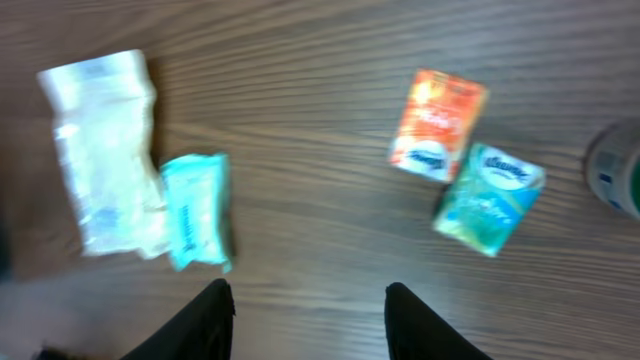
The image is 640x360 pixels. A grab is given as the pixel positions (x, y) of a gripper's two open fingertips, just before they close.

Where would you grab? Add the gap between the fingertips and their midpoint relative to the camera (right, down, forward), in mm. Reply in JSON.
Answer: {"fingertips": [[414, 186], [503, 130]], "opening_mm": 78, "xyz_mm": [111, -15, 258]}

